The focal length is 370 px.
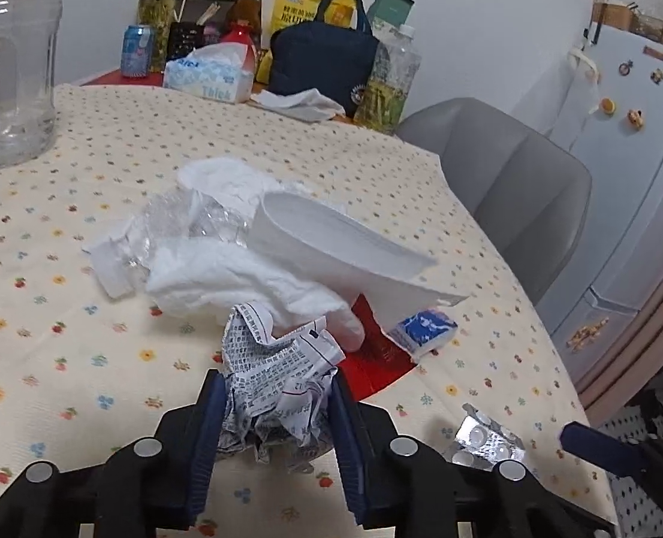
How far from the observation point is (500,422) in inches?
8.19

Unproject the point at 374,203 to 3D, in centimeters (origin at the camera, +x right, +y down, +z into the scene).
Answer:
(4.8, -7.1, 39.7)

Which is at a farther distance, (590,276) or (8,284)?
(590,276)

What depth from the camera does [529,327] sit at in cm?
31.4

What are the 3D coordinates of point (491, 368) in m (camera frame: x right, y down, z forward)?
(0.120, 0.070, 0.247)

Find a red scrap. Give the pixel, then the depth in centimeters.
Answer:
(379, 352), 16.9 centimeters

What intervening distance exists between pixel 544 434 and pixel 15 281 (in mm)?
360

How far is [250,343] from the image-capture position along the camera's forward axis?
0.437 ft

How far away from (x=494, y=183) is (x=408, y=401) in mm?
677

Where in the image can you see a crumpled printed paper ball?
[280, 376]

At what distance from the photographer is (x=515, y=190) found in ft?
2.283

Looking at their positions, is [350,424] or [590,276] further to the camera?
[590,276]

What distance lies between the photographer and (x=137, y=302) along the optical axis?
185 millimetres

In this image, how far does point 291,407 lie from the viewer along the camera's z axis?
4.31 inches

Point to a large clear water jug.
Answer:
[4,65]

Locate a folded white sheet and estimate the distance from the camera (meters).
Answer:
[334,238], 0.142 meters

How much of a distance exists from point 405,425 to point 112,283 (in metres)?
0.176

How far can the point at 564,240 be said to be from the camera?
22.39 inches

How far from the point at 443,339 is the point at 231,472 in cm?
15.5

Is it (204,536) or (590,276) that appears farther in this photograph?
(590,276)

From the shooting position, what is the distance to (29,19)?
0.182 metres
